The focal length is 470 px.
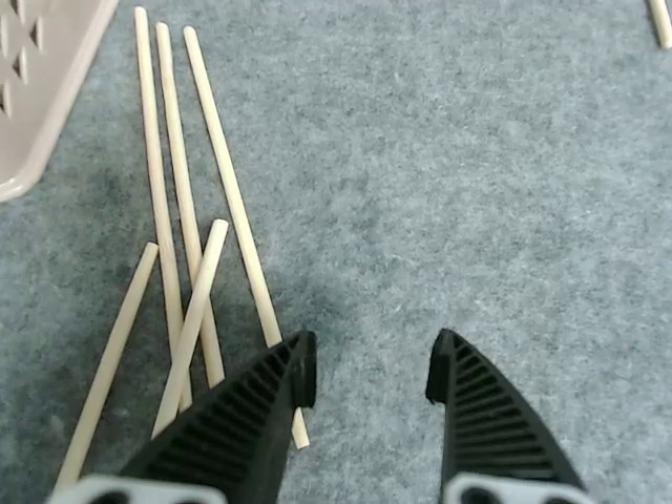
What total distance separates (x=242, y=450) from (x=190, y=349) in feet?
0.310

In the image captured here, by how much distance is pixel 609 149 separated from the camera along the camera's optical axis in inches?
8.32

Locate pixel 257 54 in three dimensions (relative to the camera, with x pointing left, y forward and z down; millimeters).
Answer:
(44, 225, -94)

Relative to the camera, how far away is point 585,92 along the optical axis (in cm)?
22.2

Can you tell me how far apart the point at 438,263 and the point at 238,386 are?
0.358 feet

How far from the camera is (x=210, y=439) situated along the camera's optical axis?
8.8cm

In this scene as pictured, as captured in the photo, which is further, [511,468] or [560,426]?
[560,426]

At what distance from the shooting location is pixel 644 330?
0.183 metres

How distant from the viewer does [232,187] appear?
0.646 ft

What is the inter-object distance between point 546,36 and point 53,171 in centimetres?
23.5

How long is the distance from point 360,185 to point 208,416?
128 mm

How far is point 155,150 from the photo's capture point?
0.660 feet

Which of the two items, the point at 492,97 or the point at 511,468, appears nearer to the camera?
the point at 511,468

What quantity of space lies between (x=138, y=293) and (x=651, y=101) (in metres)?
0.241

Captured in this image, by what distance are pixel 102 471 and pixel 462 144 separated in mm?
187

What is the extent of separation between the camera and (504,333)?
0.181 metres

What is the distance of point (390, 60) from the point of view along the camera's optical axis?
225 mm

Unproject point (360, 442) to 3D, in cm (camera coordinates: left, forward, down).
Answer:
(-0.4, 16.5, 6.6)

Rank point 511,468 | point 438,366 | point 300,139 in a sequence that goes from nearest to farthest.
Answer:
point 511,468 → point 438,366 → point 300,139

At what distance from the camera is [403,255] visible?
0.191 metres

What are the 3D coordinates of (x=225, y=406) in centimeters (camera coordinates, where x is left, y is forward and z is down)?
(2.5, 9.5, 3.1)

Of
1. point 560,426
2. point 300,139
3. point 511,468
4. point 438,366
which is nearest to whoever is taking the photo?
point 511,468

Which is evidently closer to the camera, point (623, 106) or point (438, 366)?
point (438, 366)
